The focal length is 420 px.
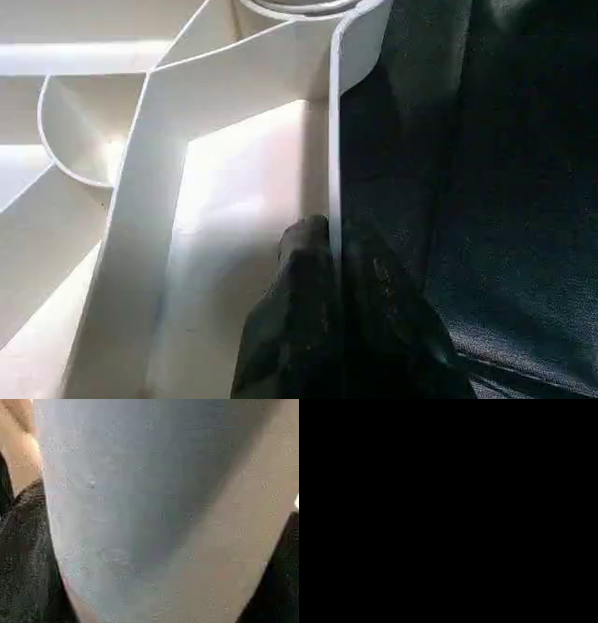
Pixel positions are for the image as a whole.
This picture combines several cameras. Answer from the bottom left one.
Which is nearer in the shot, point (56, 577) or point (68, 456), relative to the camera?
point (68, 456)

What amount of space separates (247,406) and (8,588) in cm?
4.4

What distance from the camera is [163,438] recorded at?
0.155ft

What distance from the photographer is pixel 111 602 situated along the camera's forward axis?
0.234 feet

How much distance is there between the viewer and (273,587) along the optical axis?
80 mm

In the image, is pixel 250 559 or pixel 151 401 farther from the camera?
pixel 250 559

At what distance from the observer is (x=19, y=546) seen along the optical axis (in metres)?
0.073

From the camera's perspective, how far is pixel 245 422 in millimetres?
47

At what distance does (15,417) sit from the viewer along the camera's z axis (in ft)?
0.904

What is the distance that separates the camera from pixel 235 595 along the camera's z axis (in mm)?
76

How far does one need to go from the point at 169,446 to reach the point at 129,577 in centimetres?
2.5

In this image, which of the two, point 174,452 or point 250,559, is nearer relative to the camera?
point 174,452

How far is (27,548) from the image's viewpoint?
0.238 ft

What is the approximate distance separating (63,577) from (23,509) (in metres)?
0.016

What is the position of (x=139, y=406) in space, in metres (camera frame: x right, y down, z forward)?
(-0.001, -0.011, 0.045)

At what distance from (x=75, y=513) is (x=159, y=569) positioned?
1.5 centimetres

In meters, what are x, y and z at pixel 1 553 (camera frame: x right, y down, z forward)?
(-0.025, 0.007, 0.072)

